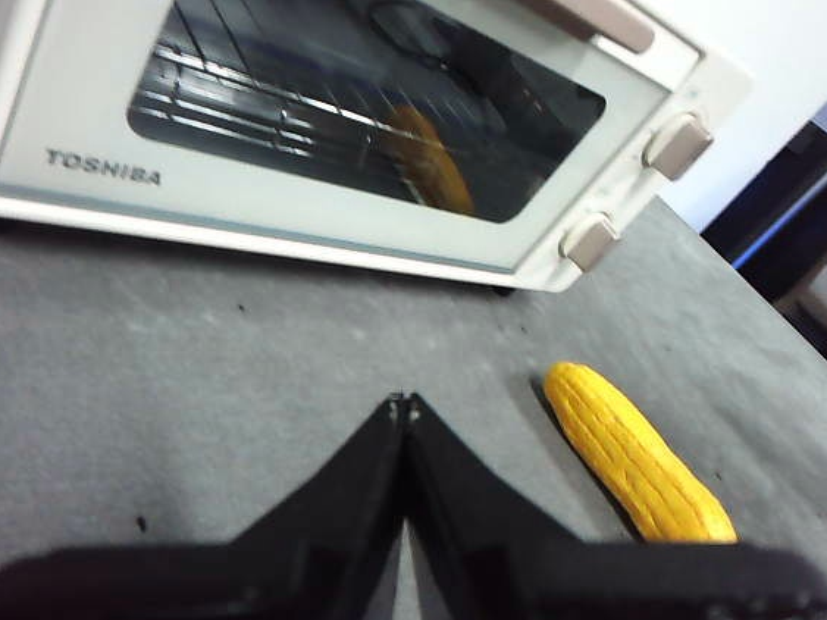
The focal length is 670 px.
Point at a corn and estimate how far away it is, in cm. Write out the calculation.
Pixel: (635, 450)
Endpoints: (605, 487), (661, 437)
Size in pixels = sqrt((661 - 605)^2 + (487 - 437)^2) = 75 px
Actual size ≈ 4.1 cm
Distance from the camera = focal length * actual size / size in pixels = 670 * 4.1 / 75 = 36.6 cm
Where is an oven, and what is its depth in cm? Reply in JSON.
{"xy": [84, 74], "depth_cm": 21.6}
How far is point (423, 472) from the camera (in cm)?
9.8
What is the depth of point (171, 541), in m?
0.210
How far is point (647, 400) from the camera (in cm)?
48.2
